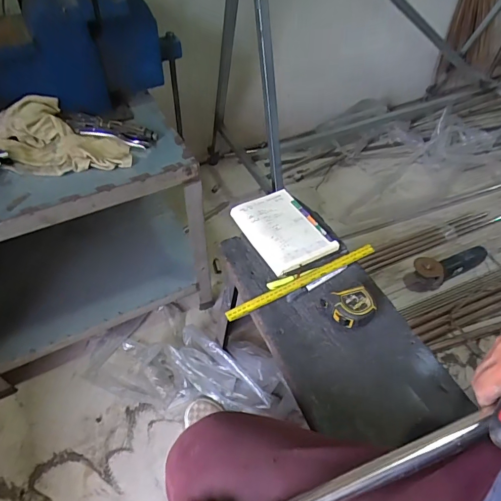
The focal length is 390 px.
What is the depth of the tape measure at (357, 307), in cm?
72.3
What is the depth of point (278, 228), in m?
0.853
